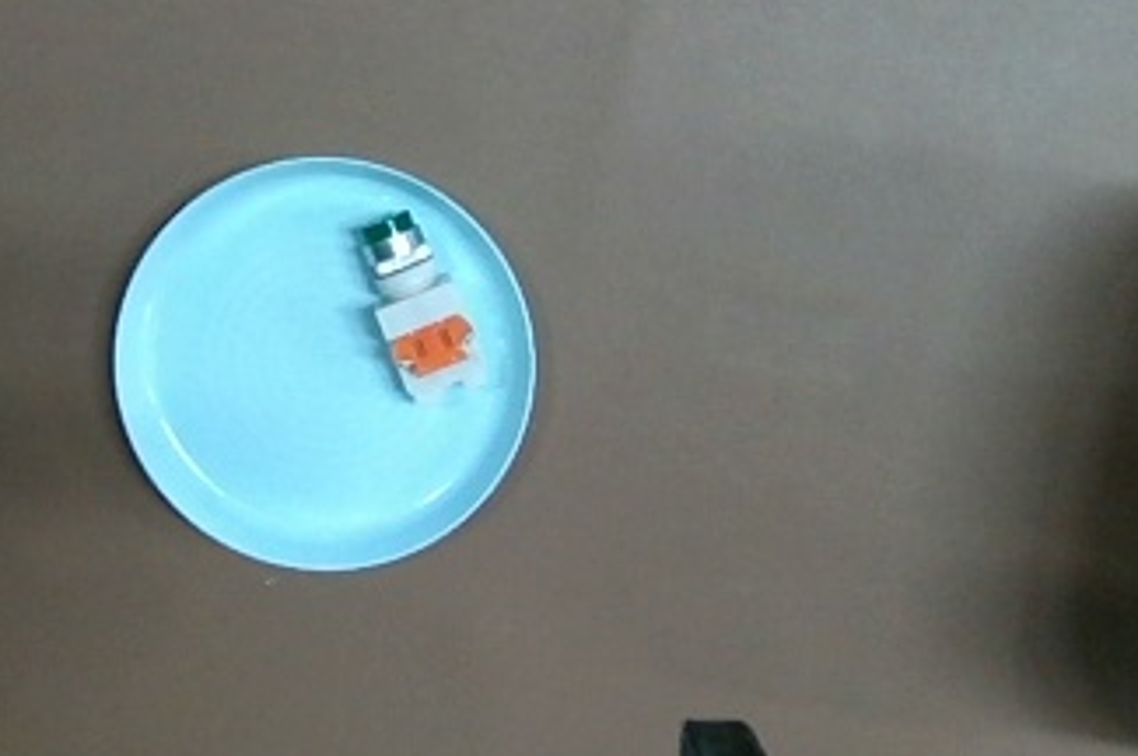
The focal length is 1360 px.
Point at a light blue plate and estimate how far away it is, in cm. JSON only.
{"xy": [271, 418], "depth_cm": 61.0}
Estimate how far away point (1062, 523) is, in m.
0.607
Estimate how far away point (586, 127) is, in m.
0.591
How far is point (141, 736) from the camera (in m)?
0.634
